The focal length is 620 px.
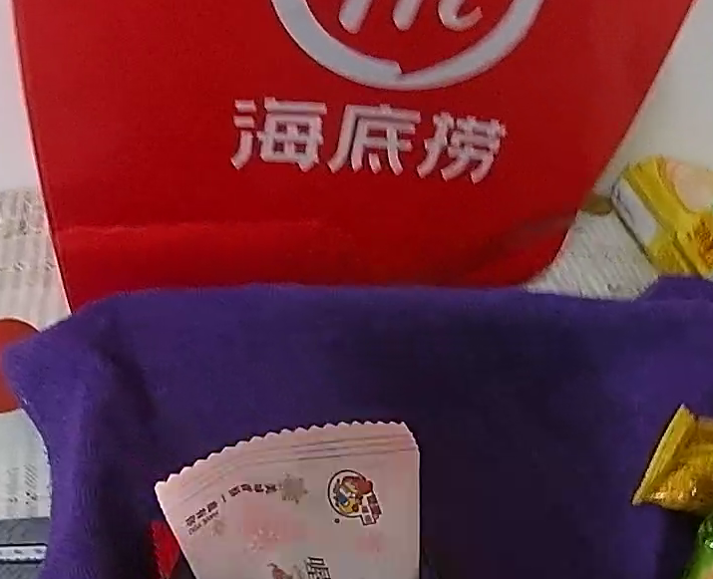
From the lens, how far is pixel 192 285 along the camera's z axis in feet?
0.773

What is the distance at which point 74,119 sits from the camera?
176 millimetres

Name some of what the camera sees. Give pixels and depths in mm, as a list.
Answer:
- red paper bag (374,7): 170 mm
- purple cloth (524,426): 242 mm

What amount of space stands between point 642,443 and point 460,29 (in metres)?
0.192

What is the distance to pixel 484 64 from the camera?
19.3 cm

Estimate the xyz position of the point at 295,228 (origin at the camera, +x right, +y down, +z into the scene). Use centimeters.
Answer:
(-2.3, -2.3, 23.3)

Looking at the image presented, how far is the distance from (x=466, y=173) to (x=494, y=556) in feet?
0.464

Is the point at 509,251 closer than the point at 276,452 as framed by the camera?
No

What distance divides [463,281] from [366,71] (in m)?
0.120

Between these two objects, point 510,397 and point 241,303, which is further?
point 510,397

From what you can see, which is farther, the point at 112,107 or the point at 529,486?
the point at 529,486

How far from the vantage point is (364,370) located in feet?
0.749

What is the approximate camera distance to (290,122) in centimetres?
19.8

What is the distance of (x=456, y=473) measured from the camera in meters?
0.220

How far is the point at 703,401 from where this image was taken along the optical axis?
0.276 m

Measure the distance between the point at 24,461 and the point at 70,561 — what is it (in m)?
0.067

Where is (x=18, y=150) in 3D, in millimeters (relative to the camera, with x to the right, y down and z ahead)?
(-173, -80, 282)

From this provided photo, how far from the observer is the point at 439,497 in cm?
21.2
